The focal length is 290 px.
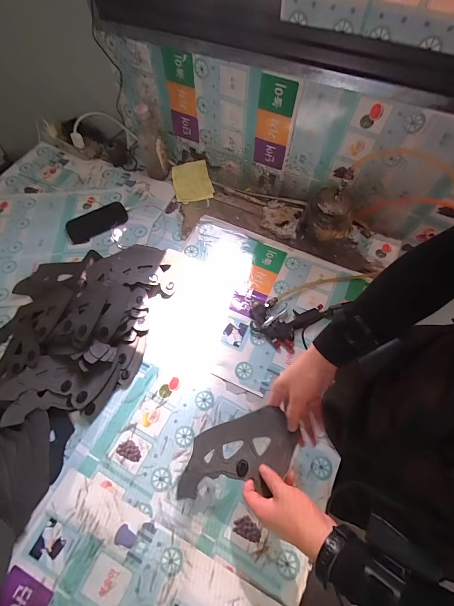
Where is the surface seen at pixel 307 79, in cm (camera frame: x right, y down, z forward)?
(17.3, -48.2, 62.9)

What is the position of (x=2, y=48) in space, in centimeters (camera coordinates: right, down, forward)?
(-77.0, -87.1, 100.1)

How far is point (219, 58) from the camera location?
67.4cm

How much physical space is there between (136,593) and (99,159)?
114.1 centimetres

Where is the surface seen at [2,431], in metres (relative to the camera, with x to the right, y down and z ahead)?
(-0.438, 0.251, 0.569)

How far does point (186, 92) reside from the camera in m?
0.773

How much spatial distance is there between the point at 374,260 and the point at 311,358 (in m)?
0.473

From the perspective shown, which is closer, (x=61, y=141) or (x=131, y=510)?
(x=131, y=510)

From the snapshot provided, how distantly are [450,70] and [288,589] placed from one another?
0.943 meters

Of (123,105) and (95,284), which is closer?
(95,284)

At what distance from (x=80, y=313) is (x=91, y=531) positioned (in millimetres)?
417

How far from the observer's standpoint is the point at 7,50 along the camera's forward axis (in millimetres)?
1000

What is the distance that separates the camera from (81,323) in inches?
25.32

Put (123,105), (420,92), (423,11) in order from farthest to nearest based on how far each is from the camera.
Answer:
(123,105) > (420,92) > (423,11)

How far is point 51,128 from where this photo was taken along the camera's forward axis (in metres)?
0.998

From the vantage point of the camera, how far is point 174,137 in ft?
2.978

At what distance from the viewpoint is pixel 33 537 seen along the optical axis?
0.522 m

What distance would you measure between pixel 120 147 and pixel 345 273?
2.707 ft

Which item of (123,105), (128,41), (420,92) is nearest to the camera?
(420,92)

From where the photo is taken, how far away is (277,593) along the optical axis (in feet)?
1.586

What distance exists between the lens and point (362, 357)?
1.423 ft

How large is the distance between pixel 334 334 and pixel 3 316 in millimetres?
784

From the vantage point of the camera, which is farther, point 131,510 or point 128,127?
point 128,127
